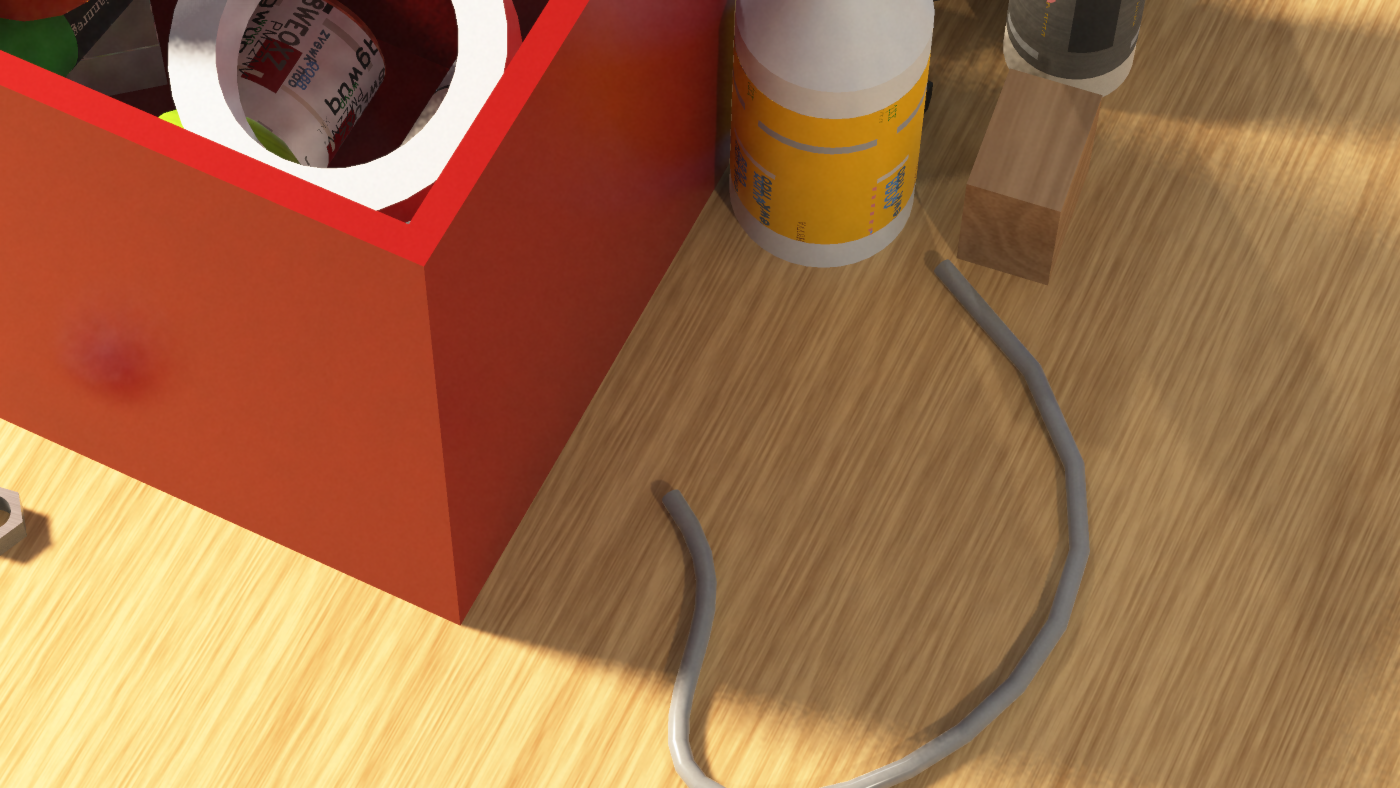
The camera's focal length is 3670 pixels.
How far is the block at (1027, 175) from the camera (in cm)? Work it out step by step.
Actual size ~ 6.7 cm
Edge pixels: (996, 269), (1058, 83)
Size in the image = sqrt((1058 - 996)**2 + (269 - 83)**2) = 196 px
Depth = focal length * actual size / size in the image = 3670 * 6.7 / 196 = 125.5 cm
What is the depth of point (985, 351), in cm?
123.9
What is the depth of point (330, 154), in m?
1.242
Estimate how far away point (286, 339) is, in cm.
107.2
